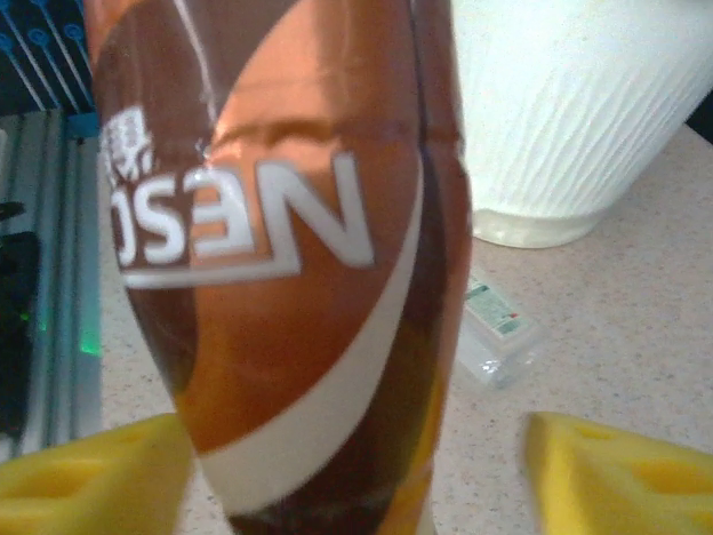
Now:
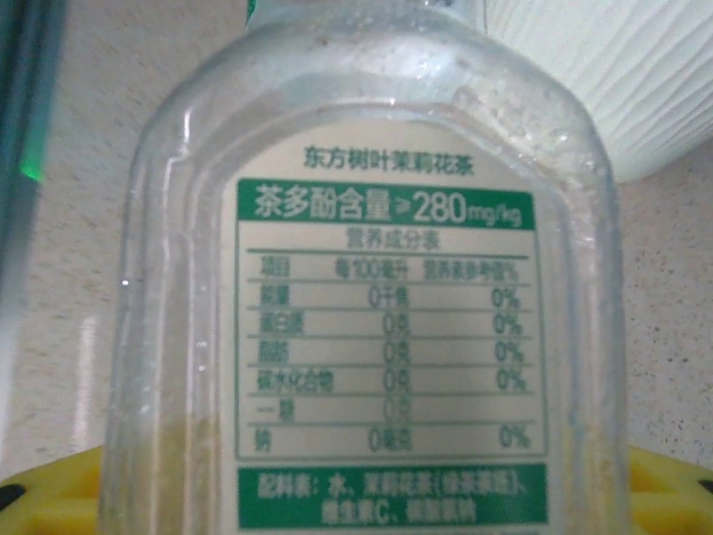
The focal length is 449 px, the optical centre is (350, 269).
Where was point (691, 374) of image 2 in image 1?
[680, 391]
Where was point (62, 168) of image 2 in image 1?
[116, 339]
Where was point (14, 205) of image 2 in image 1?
[80, 379]
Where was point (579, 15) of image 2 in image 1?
[493, 141]
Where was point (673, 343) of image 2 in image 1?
[656, 367]
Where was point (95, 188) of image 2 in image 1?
[146, 349]
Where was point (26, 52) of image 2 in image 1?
[71, 252]
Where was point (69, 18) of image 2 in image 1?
[101, 219]
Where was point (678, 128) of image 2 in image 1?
[594, 199]
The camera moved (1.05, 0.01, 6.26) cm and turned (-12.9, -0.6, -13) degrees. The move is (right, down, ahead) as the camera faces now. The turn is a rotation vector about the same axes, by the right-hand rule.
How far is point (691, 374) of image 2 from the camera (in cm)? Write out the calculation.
Match in image 1: (680, 391)
Lens distortion: small
Without the rotation = (680, 391) rotated by (12.9, 0.6, 13) degrees = (647, 356)
Shift in x = 647 - 691 = -44 px
Pixels from centre = 647 - 350 = 297 px
Depth = (focal length × move right - pixels from centre × move ahead) / shift = (449 × 1.05 - 297 × 6.26) / (-44) = (471.45 - 1859.22) / (-44) = -1387.77 / (-44) = 31.5 cm
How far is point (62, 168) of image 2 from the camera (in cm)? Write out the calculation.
Match in image 1: (116, 339)
Lens distortion: small
Without the rotation = (116, 339) rotated by (12.9, 0.6, 13) degrees = (123, 184)
Shift in x = 123 - 62 = 61 px
Pixels from centre = 123 - 350 = -227 px
Depth = (focal length × move right - pixels from centre × move ahead) / shift = (449 × 1.05 - (-227) × 6.26) / 61 = (471.45 - (-1421.02)) / 61 = 1892.47 / 61 = 31.0 cm
